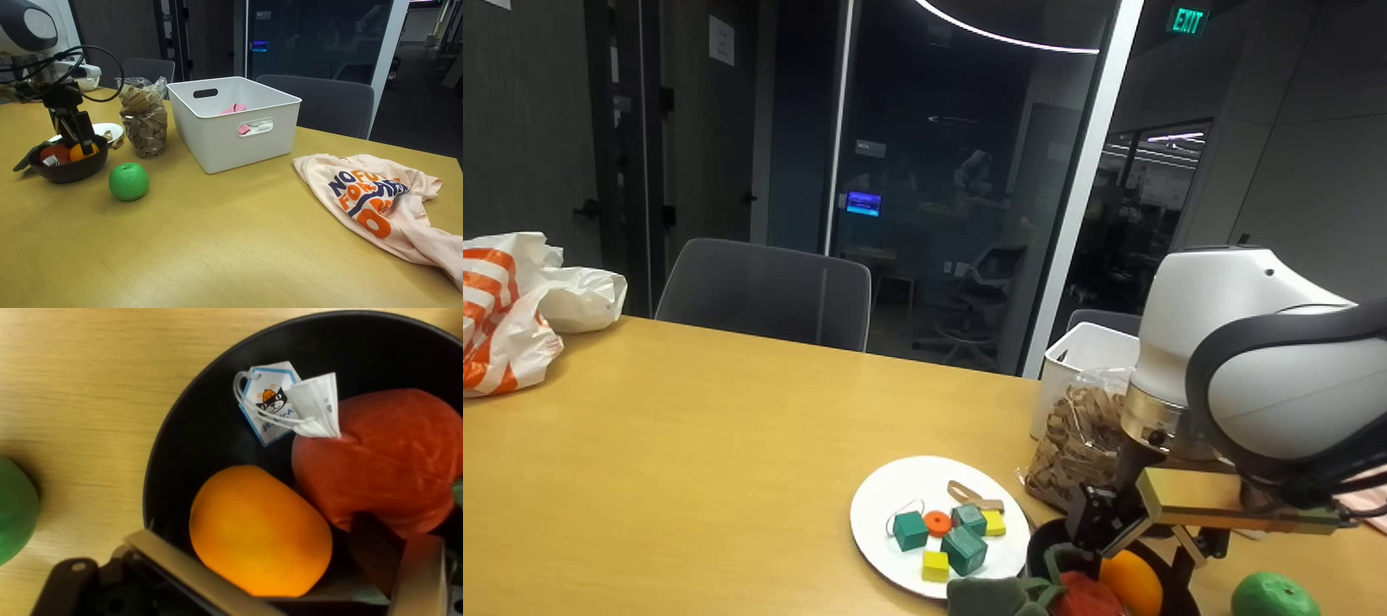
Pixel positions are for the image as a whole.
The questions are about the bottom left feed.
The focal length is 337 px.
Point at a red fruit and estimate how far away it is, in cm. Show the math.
Location: (385, 459)
Edge pixels: (342, 401), (436, 526)
Size in the image = sqrt((436 - 342)**2 + (526 - 401)**2) = 156 px
Actual size ~ 6.9 cm
Distance from the camera = focal length * actual size / size in the image = 337 * 6.9 / 156 = 14.9 cm
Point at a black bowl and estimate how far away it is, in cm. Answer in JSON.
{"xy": [205, 427], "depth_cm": 19.2}
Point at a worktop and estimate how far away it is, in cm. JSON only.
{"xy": [86, 399], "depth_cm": 21.4}
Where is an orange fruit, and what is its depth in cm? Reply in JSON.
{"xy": [261, 532], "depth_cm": 15.3}
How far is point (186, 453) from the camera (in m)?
0.189
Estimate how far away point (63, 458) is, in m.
0.226
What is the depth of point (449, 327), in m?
0.187
